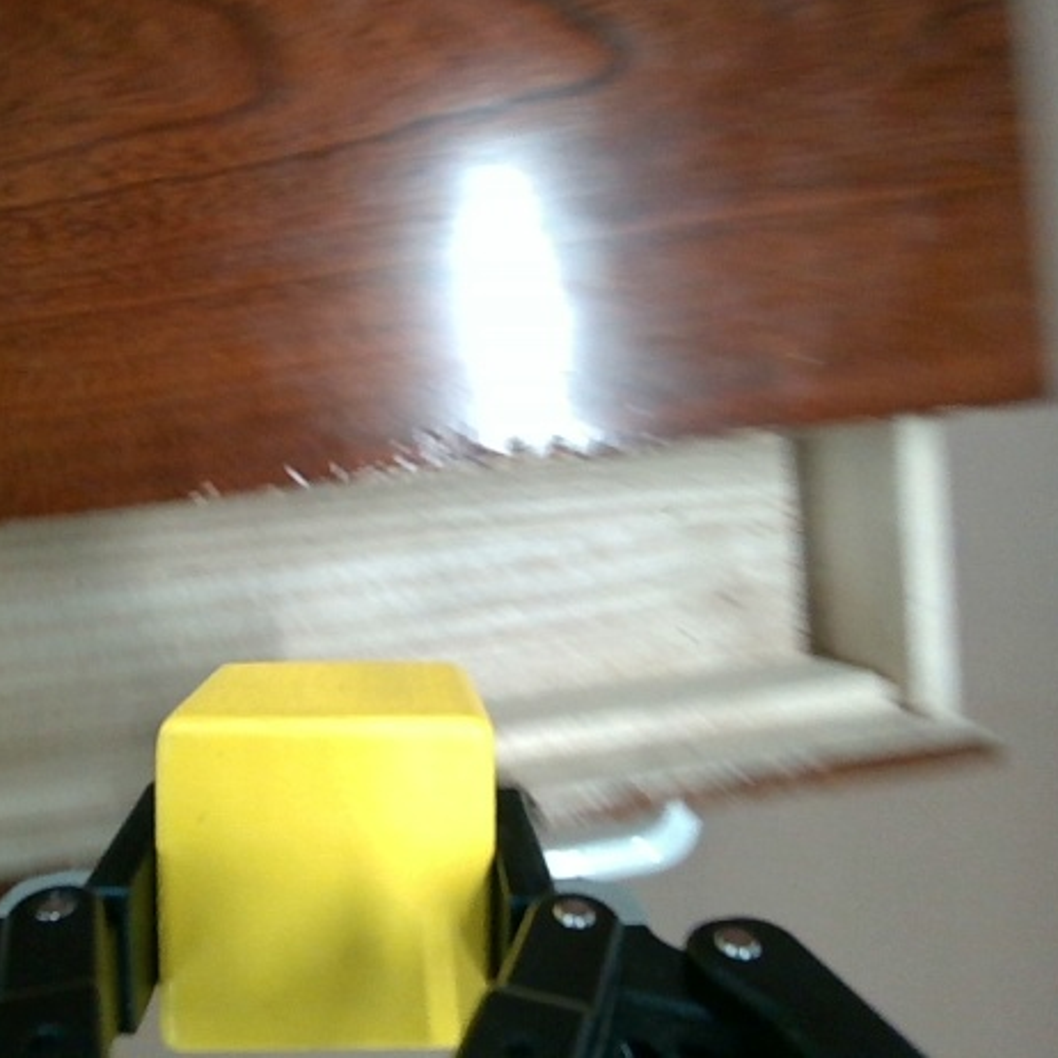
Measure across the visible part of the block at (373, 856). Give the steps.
Real span ≈ 4.8 cm
Opposite edges: (159, 856), (491, 856)
Span in the image = 491 − 159 = 332 px
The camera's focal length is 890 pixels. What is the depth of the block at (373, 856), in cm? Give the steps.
Distance = focal length × real span ÷ span in the image = 890 × 4.8 ÷ 332 = 12.9 cm
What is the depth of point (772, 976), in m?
0.100
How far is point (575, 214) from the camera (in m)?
0.211
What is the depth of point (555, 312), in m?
0.211
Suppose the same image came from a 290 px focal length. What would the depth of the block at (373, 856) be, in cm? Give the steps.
Distance = focal length × real span ÷ span in the image = 290 × 4.8 ÷ 332 = 4.2 cm
